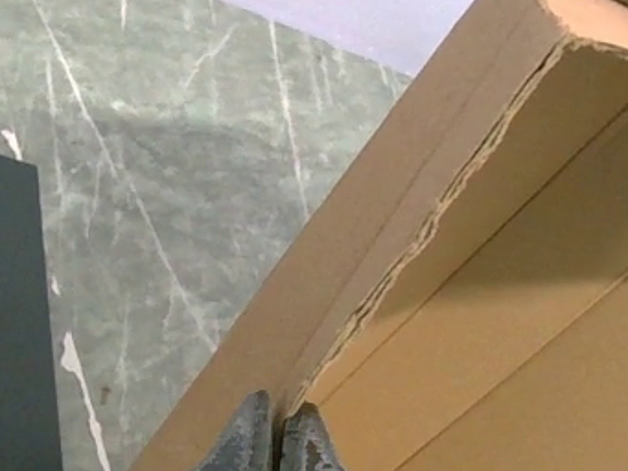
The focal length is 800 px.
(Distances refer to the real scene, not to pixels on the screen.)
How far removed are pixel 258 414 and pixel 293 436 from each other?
12 millimetres

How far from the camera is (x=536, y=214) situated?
0.299m

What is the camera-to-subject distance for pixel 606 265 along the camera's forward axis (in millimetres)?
306

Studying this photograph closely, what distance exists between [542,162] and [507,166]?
1.4 centimetres

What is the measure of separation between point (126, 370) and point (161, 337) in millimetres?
33

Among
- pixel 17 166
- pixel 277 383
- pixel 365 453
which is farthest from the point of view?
pixel 17 166

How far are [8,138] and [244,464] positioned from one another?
1.149 feet

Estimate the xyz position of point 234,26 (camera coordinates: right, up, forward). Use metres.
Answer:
(-0.061, 0.160, 0.635)

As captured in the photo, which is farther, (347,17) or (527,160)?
(347,17)

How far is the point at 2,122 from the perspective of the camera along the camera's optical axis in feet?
1.359

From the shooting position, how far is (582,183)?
0.293 m

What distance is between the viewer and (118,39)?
1.705 feet

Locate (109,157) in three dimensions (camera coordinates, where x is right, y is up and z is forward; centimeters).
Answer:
(-11.6, 4.4, 46.0)

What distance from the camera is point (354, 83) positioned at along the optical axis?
740mm

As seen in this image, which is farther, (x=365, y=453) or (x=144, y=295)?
(x=144, y=295)

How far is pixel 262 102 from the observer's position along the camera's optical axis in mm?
611

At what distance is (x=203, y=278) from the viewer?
1.530 feet

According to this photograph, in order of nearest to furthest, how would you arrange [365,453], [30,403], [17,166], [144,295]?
[30,403] < [365,453] < [17,166] < [144,295]

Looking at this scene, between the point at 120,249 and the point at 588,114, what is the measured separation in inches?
10.04

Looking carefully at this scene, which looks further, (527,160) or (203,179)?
(203,179)

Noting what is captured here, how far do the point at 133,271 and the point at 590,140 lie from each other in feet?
0.813

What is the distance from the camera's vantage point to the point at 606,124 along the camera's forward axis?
281 millimetres

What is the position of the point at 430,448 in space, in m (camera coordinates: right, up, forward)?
(0.051, -0.094, 0.344)
